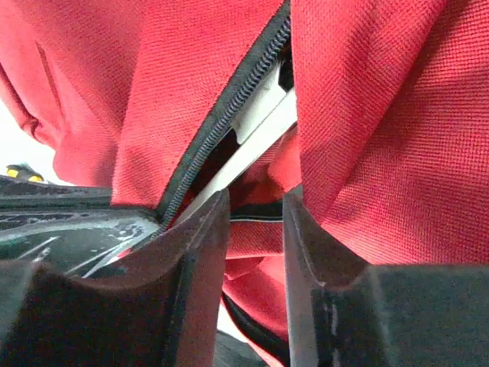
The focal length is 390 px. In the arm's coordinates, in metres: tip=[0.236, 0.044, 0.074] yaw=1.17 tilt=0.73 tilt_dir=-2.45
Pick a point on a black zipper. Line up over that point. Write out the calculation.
Black zipper: at (258, 60)
Where the gripper would land: (301, 163)
Gap right in the image ≈ 0.004 m
Gap up in the image ≈ 0.055 m
Image right, in the arm's axes = (cos(yaw), sin(yaw)) = (cos(1.17), sin(1.17)) = (0.390, 0.921)
Image up, in the arm's axes = (-sin(yaw), cos(yaw)) = (-0.921, 0.390)
Move = gap right × image right + gap up × image up = 0.004 × (0.390, 0.921) + 0.055 × (-0.921, 0.390) = (-0.049, 0.025) m
Target = tip + move = (0.236, 0.044) + (-0.049, 0.025) = (0.187, 0.069) m
Length of the move = √((-0.049)² + 0.025²) = 0.055 m
Lined up before moving (within 0.02 m)? 0.055 ≥ 0.02, so no
